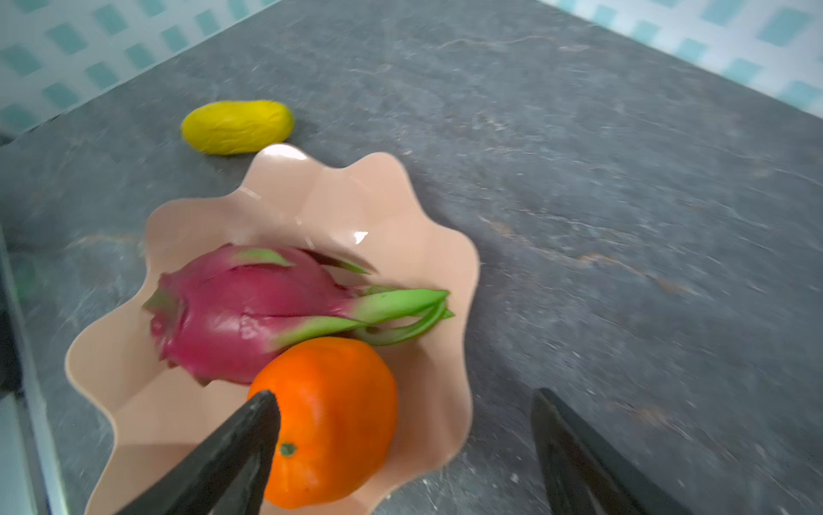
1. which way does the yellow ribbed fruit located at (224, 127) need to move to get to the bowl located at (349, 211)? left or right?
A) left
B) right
B
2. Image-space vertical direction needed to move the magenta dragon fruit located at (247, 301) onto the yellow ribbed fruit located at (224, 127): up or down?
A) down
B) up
B
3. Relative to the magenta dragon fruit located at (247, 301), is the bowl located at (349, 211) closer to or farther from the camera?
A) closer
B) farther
B
